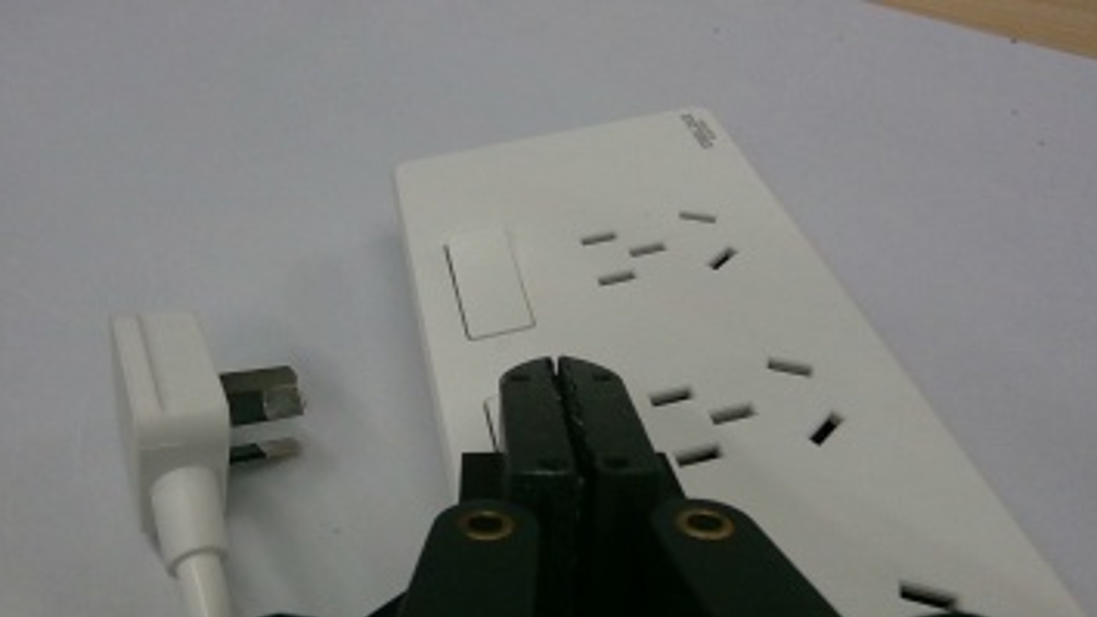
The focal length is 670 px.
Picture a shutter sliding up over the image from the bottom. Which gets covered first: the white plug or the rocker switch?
the white plug
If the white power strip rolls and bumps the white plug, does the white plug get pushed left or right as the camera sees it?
left
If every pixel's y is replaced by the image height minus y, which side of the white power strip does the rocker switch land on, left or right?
left
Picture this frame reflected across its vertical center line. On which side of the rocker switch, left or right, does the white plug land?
right
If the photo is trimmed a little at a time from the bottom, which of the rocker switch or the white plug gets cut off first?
the white plug
